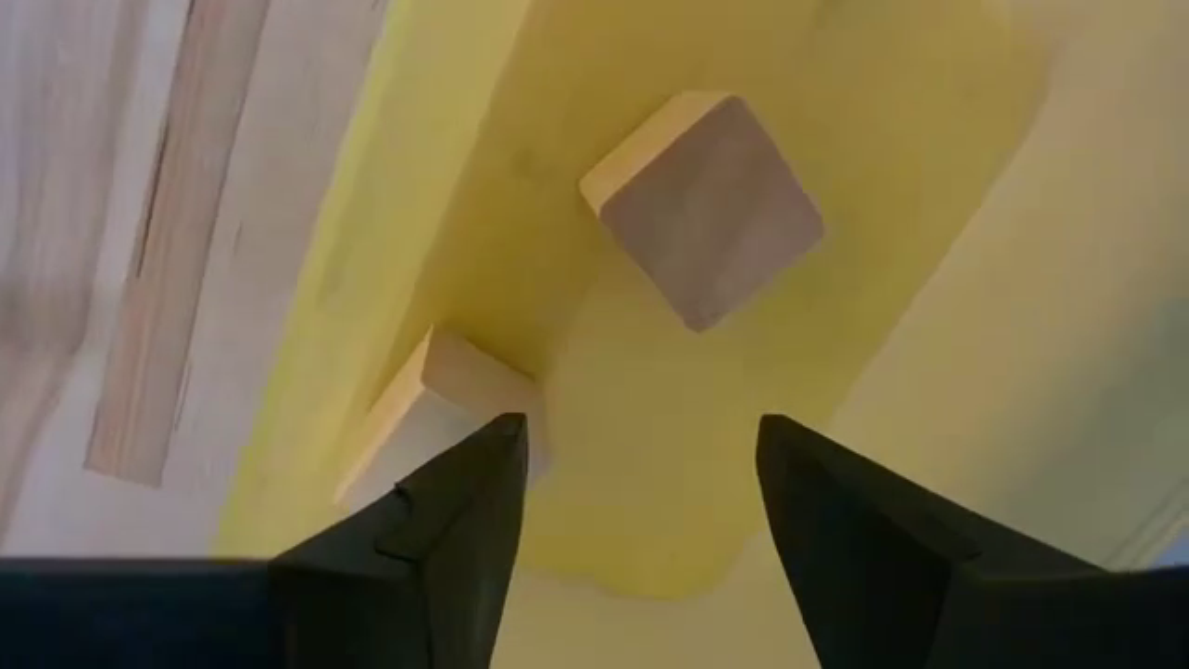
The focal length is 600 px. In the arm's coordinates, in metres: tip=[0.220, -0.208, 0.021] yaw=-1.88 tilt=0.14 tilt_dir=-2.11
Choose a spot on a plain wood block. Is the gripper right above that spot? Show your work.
Plain wood block: at (699, 201)
Spot straight below the gripper: (621, 366)
Gap right in the image ~ 0.007 m
Gap up in the image ~ 0.042 m
Image right, in the arm's axes = (cos(yaw), sin(yaw)) = (cos(-1.88), sin(-1.88)) = (-0.304, -0.953)
Image up, in the arm's axes = (-sin(yaw), cos(yaw)) = (0.953, -0.304)
Move = gap right * image right + gap up * image up = 0.007 * (-0.304, -0.953) + 0.042 * (0.953, -0.304) = (0.038, -0.019) m
Goal = tip + move = (0.220, -0.208) + (0.038, -0.019) = (0.258, -0.227) m
Length of the move = sqrt(0.038**2 + (-0.019)**2) = 0.042 m
Lined up (within 0.02 m)? 0.042 >= 0.02, so no
